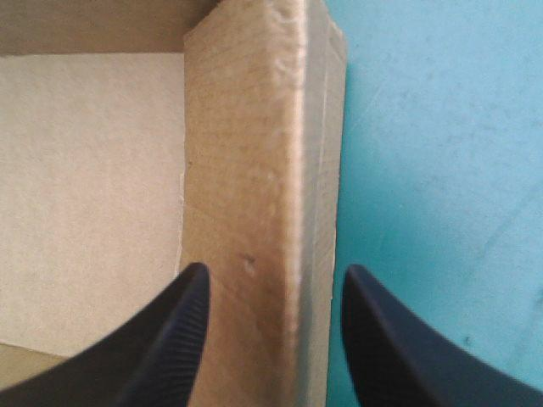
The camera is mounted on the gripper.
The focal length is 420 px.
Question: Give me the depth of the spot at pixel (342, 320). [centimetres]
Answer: 11.2 centimetres.

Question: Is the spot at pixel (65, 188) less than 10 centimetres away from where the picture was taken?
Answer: Nope.

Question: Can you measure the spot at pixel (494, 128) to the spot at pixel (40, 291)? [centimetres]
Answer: 26.4 centimetres.

